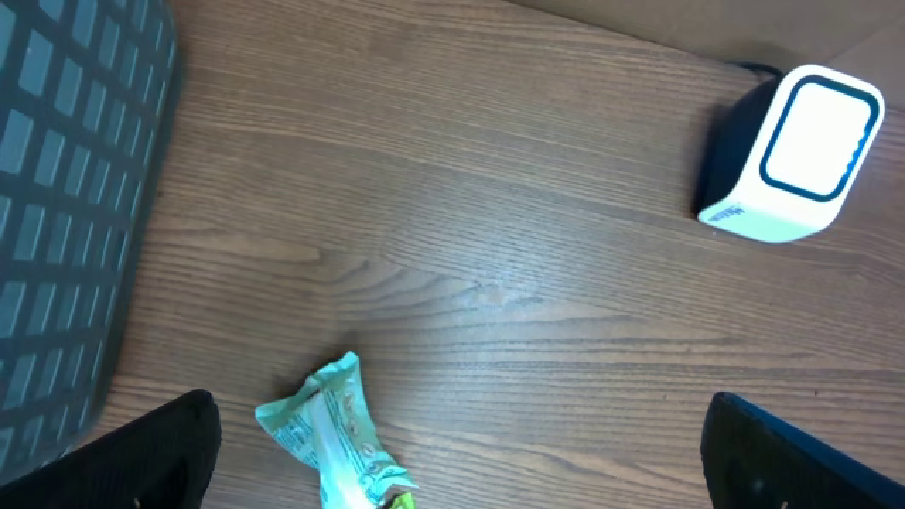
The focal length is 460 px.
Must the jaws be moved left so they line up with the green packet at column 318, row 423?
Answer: yep
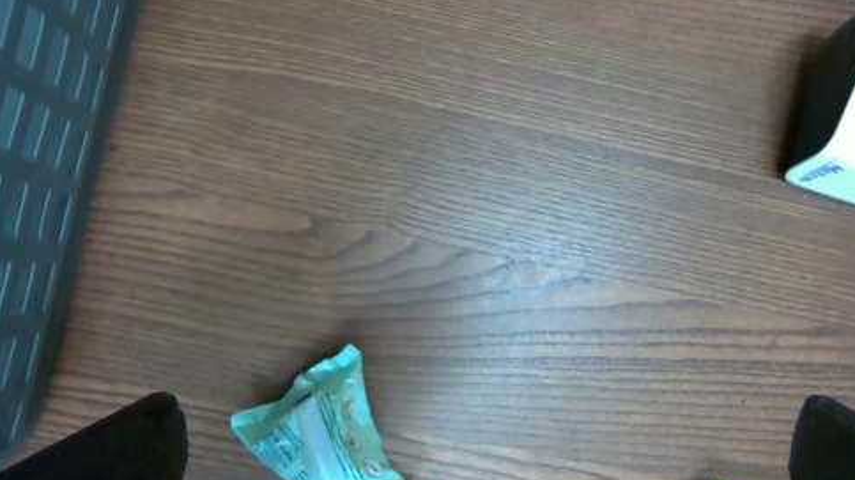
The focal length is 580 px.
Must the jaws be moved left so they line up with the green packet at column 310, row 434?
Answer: yep
